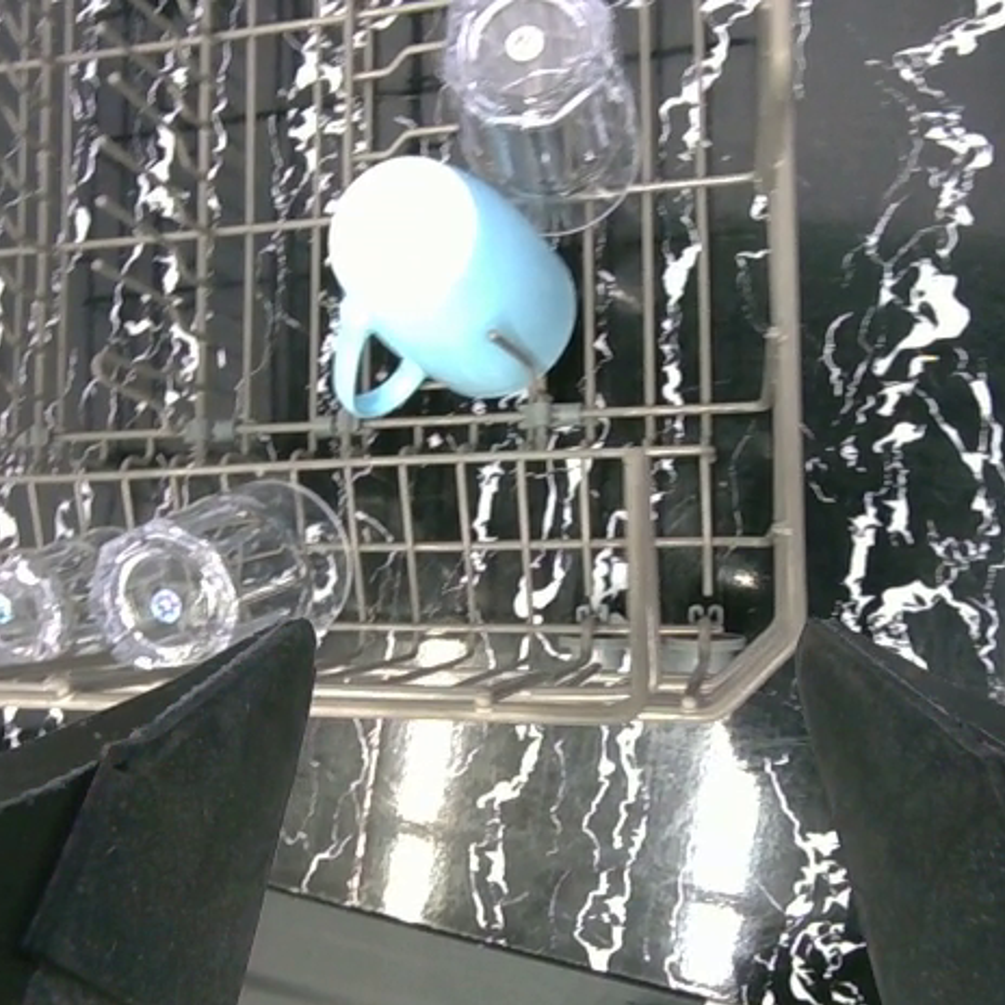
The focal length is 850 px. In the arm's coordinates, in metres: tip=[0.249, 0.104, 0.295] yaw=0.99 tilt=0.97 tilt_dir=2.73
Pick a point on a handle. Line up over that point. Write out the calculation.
Handle: at (377, 401)
Going straight down, the gripper lands at: (692, 614)
Offset right in the image ≈ -0.145 m
Offset up in the image ≈ 0.104 m
Image right, in the arm's axes = (cos(yaw), sin(yaw)) = (cos(0.99), sin(0.99)) = (0.549, 0.836)
Image up, in the arm's axes = (-sin(yaw), cos(yaw)) = (-0.836, 0.549)
Move = offset right * image right + offset up * image up = -0.145 * (0.549, 0.836) + 0.104 * (-0.836, 0.549) = (-0.167, -0.064) m
New position = tip + move = (0.249, 0.104) + (-0.167, -0.064) = (0.082, 0.040) m
Length of the move = sqrt((-0.167)^2 + (-0.064)^2) = 0.179 m
Already lined up (within 0.02 m)? 0.179 >= 0.02, so no
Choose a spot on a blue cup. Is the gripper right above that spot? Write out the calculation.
Blue cup: at (447, 276)
Going straight down, the gripper lands at: (692, 614)
Offset right in the image ≈ -0.073 m
Offset up in the image ≈ 0.124 m
Image right, in the arm's axes = (cos(yaw), sin(yaw)) = (cos(0.99), sin(0.99)) = (0.549, 0.836)
Image up, in the arm's axes = (-sin(yaw), cos(yaw)) = (-0.836, 0.549)
Move = offset right * image right + offset up * image up = -0.073 * (0.549, 0.836) + 0.124 * (-0.836, 0.549) = (-0.144, 0.007) m
New position = tip + move = (0.249, 0.104) + (-0.144, 0.007) = (0.105, 0.111) m
Length of the move = sqrt((-0.144)^2 + 0.007^2) = 0.144 m
Lined up (within 0.02 m)? 0.144 >= 0.02, so no
